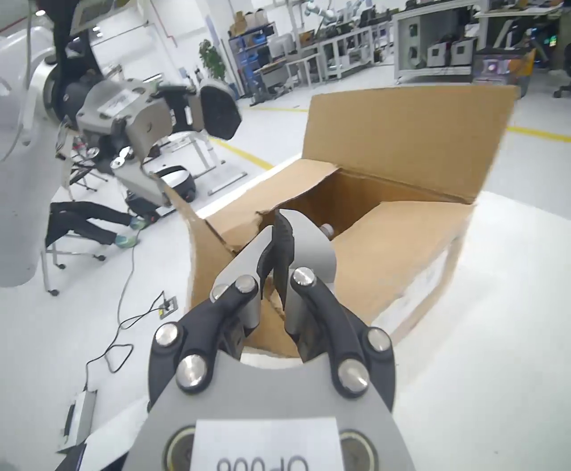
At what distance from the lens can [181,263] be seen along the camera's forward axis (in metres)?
1.528

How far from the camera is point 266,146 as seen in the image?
2.762 meters

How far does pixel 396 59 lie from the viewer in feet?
9.145

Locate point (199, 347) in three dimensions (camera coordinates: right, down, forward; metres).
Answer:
(-0.022, 0.035, 0.061)

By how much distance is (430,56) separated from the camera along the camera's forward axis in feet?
7.987

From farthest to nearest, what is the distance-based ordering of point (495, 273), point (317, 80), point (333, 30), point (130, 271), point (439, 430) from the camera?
point (317, 80)
point (333, 30)
point (130, 271)
point (495, 273)
point (439, 430)

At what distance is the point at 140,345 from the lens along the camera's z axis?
1.126 metres

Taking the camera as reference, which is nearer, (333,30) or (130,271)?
(130,271)

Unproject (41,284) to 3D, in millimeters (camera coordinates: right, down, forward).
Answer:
(-2222, 556, 1890)

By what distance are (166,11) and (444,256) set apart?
23.842 feet

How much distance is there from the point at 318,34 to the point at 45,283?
5623mm

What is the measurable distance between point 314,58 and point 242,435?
5.549 meters

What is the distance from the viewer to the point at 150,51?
16.035 feet

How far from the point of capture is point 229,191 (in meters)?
2.134

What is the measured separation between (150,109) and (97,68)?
0.070 m

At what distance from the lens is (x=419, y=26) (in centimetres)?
239.7

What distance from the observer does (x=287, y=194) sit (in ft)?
1.131

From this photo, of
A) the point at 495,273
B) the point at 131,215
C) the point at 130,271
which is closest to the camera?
the point at 495,273

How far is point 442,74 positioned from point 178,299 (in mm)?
3691

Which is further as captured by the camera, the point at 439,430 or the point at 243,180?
the point at 243,180

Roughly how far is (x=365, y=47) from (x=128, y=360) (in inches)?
223.18

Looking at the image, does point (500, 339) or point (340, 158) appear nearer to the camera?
point (500, 339)

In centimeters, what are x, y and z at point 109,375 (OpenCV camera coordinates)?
(-85.7, 77.4, 103.9)
